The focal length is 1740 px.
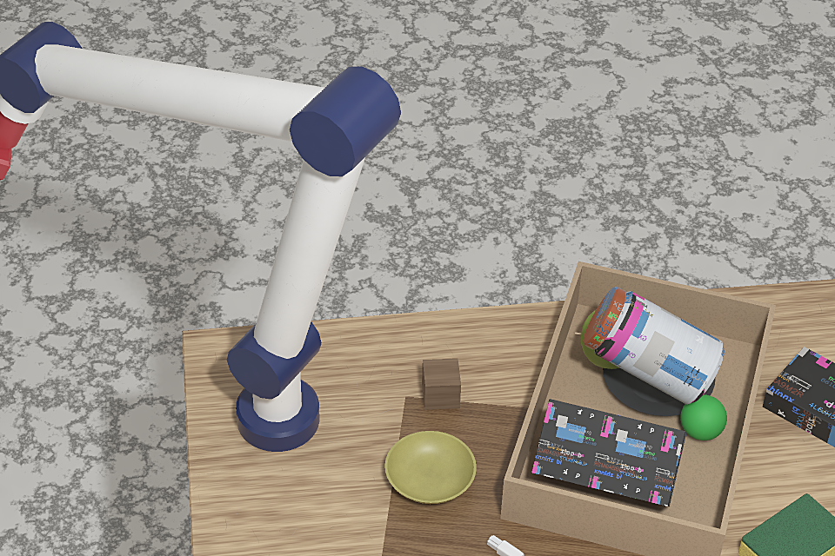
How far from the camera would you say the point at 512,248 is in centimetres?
367.7

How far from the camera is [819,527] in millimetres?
2041

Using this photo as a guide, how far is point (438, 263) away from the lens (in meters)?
3.64

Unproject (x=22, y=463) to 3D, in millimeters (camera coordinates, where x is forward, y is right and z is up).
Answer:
(3247, -736, -346)

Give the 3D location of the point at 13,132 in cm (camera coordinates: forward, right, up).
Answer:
(216.2, -50.1, 18.1)

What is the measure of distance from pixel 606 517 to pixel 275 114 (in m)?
0.62

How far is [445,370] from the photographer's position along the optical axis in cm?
218.7

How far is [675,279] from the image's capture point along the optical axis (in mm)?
3621

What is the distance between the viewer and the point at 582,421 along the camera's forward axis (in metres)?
2.06

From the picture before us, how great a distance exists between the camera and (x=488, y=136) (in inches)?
154.62

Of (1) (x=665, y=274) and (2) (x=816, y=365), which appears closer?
(2) (x=816, y=365)

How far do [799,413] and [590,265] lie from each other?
12.98 inches

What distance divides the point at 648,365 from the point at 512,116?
1940 millimetres

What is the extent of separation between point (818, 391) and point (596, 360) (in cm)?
28.0

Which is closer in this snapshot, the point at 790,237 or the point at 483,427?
the point at 483,427

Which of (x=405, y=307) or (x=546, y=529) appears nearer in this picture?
(x=546, y=529)

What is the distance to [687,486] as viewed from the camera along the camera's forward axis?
2118mm
